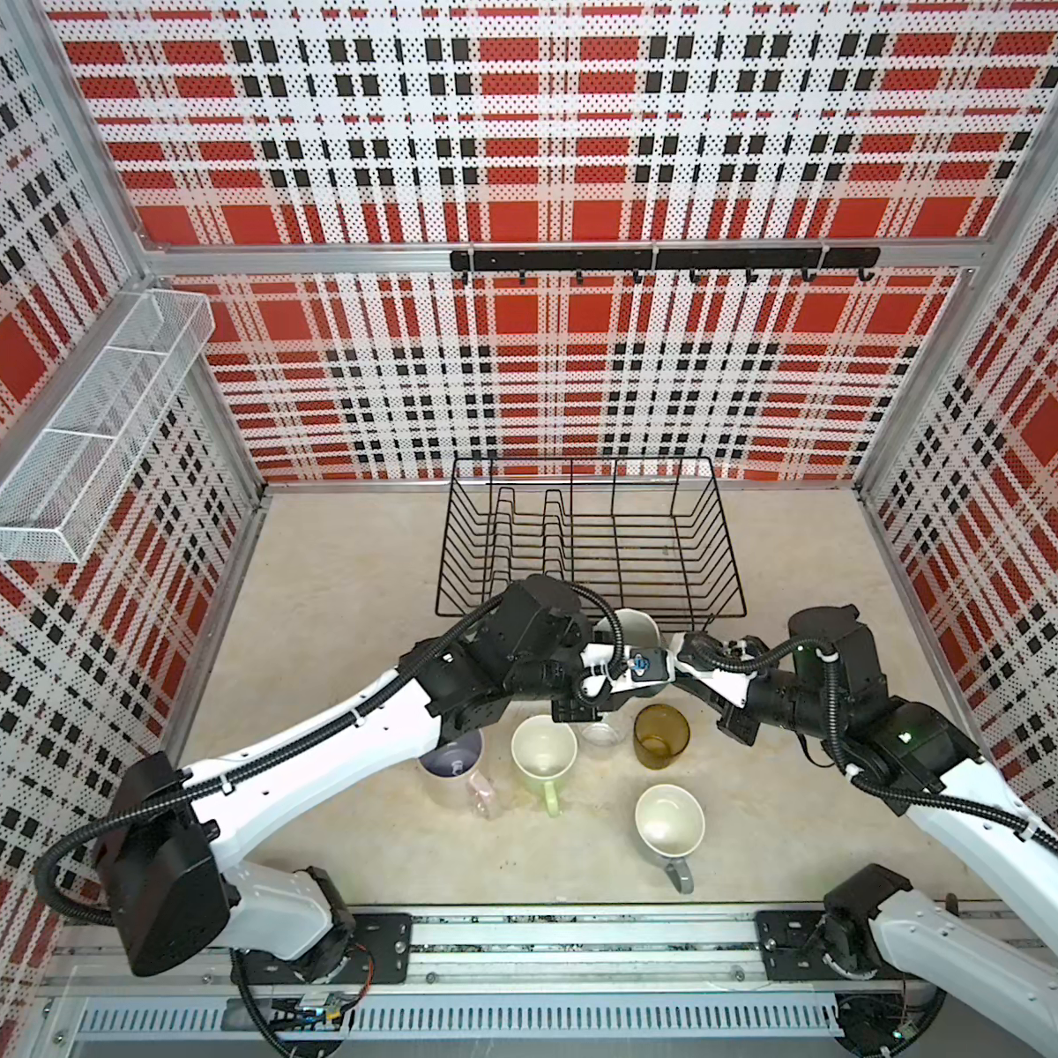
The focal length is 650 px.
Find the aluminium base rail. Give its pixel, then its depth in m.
(482, 978), 0.746 m
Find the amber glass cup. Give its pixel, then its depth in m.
(661, 733), 0.901 m
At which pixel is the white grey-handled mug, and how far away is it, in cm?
(670, 821), 85.1 cm
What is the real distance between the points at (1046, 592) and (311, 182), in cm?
110.2
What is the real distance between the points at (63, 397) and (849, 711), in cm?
88.8
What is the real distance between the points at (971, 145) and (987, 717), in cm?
78.6
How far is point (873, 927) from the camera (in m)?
0.626
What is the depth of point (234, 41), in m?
0.734
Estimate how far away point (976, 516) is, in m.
0.978
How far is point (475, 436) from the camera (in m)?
1.221
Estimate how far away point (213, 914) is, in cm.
43.3
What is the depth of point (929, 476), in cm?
109.1
